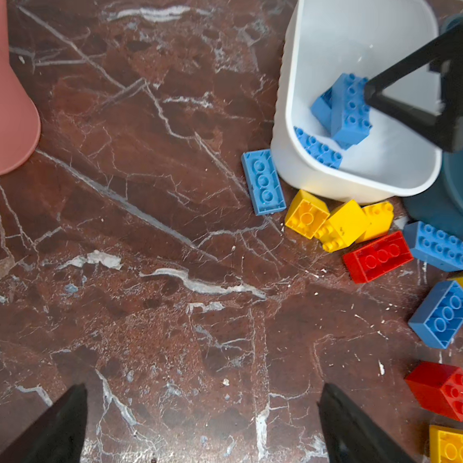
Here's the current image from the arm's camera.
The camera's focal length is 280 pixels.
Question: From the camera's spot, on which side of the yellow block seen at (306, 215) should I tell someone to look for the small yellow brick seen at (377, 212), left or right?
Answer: right

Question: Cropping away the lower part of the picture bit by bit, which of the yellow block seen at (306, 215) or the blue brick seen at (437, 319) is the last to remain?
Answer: the yellow block

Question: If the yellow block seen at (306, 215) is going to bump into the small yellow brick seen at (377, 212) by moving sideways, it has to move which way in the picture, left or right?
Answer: right

